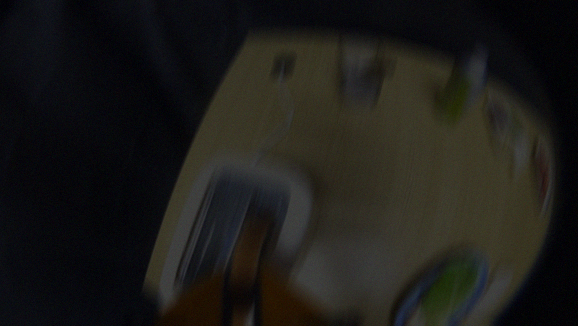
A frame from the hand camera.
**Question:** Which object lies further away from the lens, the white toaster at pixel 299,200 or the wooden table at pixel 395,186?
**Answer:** the wooden table

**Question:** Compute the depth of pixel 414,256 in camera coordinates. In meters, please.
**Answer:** 0.269 m

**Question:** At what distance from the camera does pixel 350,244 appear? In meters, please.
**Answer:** 0.302 m

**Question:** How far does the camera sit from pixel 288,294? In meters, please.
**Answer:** 0.097 m

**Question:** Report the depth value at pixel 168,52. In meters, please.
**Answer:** 0.587 m

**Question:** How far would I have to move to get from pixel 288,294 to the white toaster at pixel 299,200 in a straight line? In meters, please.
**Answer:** 0.095 m

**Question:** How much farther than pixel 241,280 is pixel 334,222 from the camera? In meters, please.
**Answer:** 0.213 m

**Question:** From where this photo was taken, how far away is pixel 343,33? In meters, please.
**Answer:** 0.561 m

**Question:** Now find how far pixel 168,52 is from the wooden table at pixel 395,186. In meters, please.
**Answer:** 0.805 m

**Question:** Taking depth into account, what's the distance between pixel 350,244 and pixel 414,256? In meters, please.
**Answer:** 0.114 m

